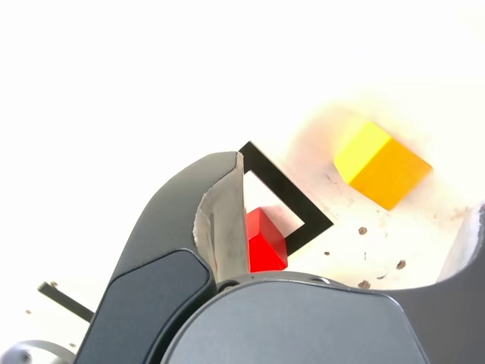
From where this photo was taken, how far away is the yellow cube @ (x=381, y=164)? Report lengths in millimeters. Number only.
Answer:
191
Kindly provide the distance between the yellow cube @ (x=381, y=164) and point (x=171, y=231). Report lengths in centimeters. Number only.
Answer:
15.9
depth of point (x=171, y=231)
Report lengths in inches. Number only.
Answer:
3.1
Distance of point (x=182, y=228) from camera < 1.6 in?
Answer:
nope
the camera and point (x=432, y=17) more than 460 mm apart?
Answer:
nope
